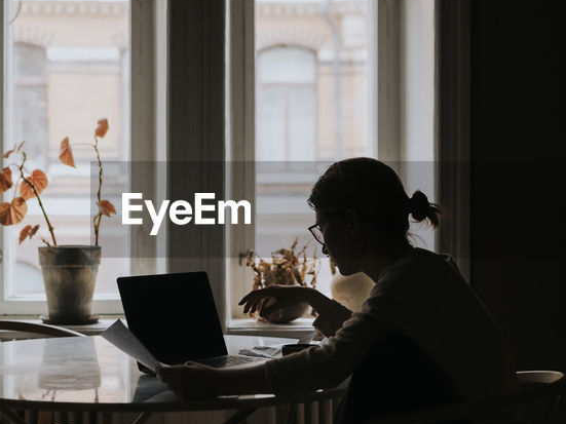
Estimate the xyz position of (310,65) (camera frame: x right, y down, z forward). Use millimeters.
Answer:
(111, -589, 4310)

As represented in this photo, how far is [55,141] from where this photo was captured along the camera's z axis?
4257 mm

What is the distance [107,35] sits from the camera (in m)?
4.27

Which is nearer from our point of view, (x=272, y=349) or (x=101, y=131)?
(x=272, y=349)

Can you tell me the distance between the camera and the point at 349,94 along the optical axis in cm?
435

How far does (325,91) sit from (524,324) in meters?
1.21

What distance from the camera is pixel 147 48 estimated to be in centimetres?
424

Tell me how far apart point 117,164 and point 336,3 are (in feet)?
3.57

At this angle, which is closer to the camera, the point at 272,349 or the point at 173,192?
the point at 272,349

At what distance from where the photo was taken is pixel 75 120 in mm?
4260

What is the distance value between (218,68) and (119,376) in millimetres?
1635

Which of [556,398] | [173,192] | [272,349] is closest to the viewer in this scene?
[556,398]

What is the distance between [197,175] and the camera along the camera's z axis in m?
3.85

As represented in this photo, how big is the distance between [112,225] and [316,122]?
35.9 inches

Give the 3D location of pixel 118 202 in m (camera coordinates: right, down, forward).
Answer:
(-0.65, -0.04, 4.24)

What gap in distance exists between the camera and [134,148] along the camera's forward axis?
13.9 ft

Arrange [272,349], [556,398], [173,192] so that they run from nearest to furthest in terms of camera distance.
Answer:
1. [556,398]
2. [272,349]
3. [173,192]

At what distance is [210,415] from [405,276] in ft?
6.30

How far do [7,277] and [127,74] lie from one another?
93cm

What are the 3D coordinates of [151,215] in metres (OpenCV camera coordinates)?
(-0.50, 0.01, 4.13)

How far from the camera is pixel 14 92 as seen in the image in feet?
14.0

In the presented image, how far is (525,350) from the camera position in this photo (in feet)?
12.8
